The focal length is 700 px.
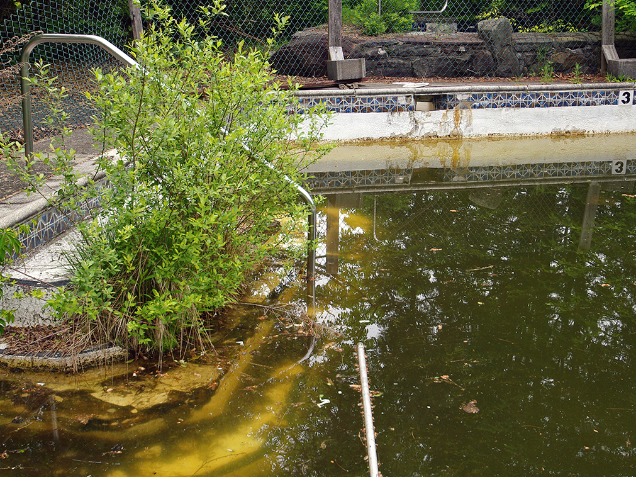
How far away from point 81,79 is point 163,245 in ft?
22.1

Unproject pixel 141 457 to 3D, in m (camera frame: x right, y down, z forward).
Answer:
(-0.74, 0.92, 2.91)

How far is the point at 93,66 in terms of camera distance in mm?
9011

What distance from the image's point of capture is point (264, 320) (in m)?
4.25

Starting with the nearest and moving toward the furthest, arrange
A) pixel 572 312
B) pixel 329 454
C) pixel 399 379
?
pixel 329 454, pixel 399 379, pixel 572 312

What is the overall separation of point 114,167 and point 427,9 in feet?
32.1

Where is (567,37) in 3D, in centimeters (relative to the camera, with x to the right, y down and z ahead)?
(389, -313, 1103)

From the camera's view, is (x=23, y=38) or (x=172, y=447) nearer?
(x=172, y=447)

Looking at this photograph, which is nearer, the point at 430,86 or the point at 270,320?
the point at 270,320

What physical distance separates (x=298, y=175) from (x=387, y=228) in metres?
1.60

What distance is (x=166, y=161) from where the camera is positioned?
3639 millimetres

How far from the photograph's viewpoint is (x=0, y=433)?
3.07m

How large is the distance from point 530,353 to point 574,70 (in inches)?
325

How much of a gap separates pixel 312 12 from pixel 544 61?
371 centimetres

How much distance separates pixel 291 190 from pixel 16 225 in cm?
161

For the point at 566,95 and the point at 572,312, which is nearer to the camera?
the point at 572,312

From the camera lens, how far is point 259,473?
2.83 metres

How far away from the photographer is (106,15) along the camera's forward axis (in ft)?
33.1

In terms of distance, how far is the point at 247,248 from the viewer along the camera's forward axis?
425 centimetres

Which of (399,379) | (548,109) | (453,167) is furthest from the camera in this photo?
(548,109)

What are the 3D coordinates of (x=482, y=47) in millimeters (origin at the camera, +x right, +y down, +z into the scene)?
(2542, -2952, 10959)

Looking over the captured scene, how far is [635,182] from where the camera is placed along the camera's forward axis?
714 cm

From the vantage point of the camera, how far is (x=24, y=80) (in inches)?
178
